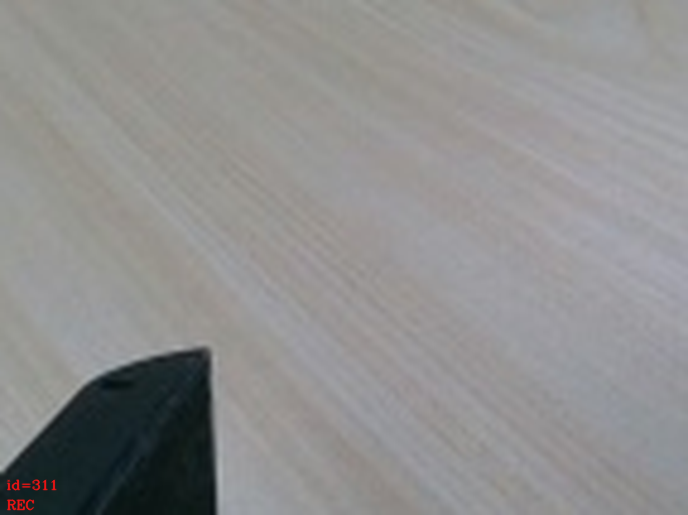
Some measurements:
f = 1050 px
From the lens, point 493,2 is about 23.7 centimeters away.
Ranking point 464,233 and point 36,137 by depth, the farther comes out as point 36,137.
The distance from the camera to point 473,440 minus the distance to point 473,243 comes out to -2.7 centimeters.
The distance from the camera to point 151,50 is 26.1 centimeters.
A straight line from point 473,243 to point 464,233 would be 0.3 centimeters long.
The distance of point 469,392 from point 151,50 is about 13.2 centimeters.
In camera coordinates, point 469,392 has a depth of 17.2 centimeters.
